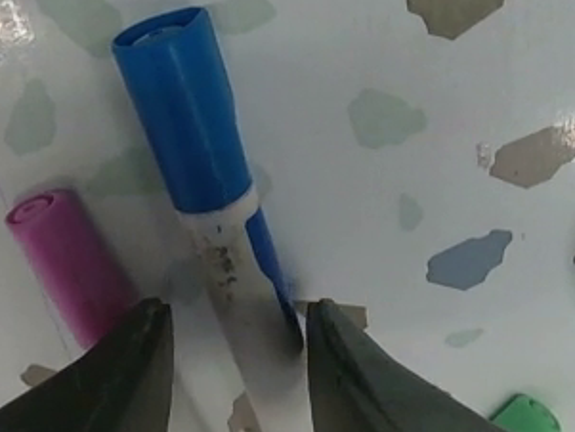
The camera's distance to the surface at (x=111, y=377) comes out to 3.8 inches.
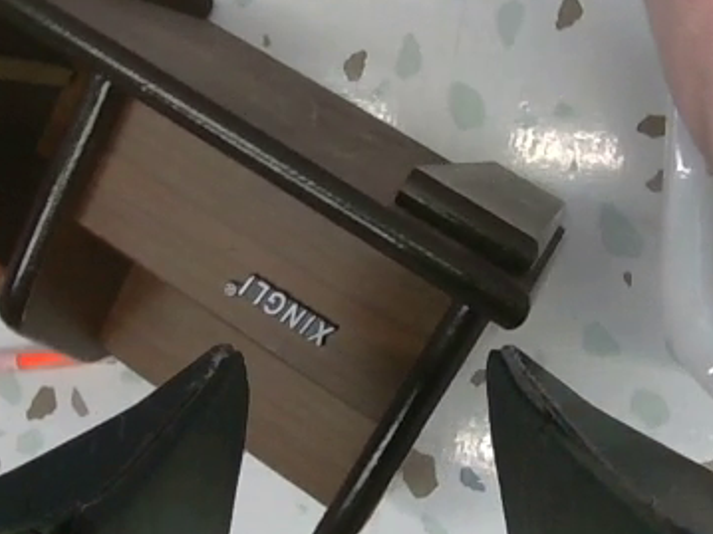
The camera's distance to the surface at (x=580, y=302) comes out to 11.4 inches.
